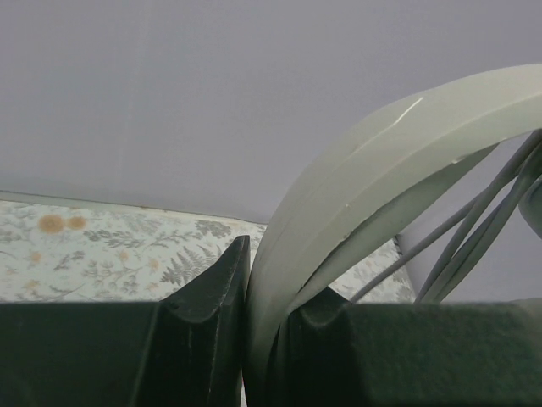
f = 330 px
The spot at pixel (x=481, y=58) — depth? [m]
0.512 meters
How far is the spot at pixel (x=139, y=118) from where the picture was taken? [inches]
20.3 inches
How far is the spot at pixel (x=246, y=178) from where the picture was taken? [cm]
68.2 centimeters
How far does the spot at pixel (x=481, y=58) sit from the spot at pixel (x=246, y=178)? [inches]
17.6 inches
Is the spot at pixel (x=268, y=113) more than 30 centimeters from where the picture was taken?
Yes
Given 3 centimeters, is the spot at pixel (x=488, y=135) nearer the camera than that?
No
